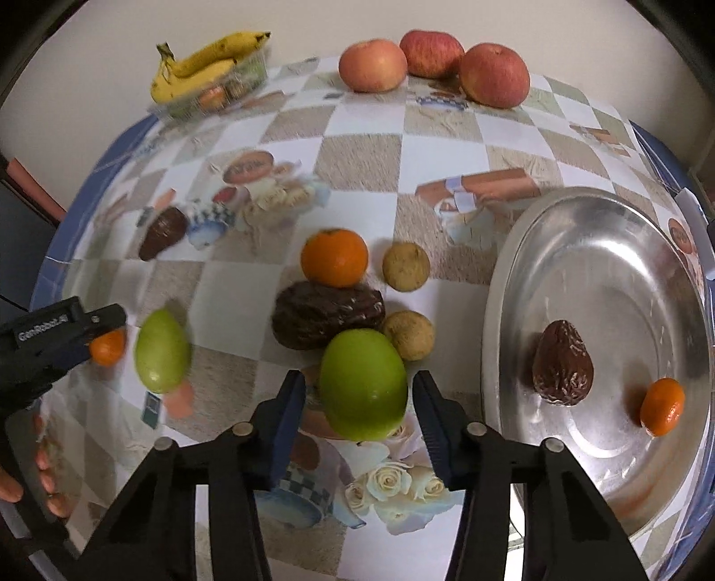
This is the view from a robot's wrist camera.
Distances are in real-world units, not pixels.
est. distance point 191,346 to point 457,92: 34.8 cm
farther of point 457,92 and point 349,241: Point 457,92
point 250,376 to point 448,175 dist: 18.3 cm
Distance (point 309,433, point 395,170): 17.7 cm
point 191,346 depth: 15.9 cm
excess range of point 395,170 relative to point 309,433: 4.5 cm
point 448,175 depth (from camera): 16.9 cm
